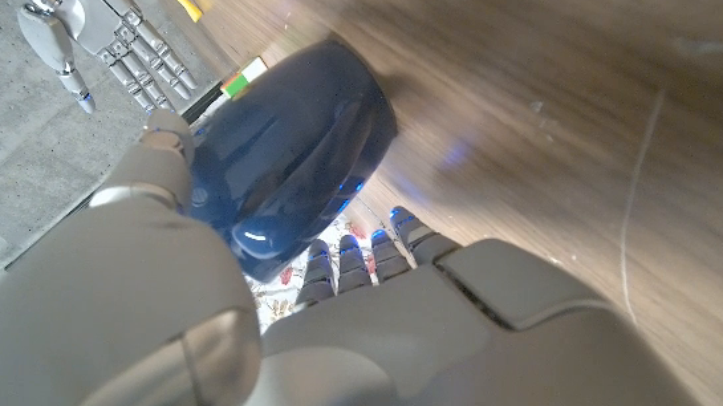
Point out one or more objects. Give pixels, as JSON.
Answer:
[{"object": "mug", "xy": [288, 139]}]

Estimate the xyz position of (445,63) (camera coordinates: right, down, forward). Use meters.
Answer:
(0.028, -0.044, 0.107)

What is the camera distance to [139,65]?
412mm

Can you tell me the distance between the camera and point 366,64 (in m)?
0.145

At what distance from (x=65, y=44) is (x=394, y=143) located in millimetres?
450

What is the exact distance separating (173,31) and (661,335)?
1.093 meters

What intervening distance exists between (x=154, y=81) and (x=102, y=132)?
61.6 cm

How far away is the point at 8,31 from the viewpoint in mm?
616

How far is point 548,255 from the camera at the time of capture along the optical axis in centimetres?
13.6

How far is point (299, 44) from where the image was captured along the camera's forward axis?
20.2 cm

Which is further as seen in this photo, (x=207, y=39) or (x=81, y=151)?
(x=81, y=151)

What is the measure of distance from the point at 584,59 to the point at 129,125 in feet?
3.709

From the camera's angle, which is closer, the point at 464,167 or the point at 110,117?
the point at 464,167

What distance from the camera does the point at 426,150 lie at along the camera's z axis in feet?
0.525

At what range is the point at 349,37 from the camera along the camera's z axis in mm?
144

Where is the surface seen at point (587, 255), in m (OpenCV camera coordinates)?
(0.084, 0.018, 0.116)

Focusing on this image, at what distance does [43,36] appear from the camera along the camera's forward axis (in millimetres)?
337

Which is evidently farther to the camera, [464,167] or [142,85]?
[142,85]
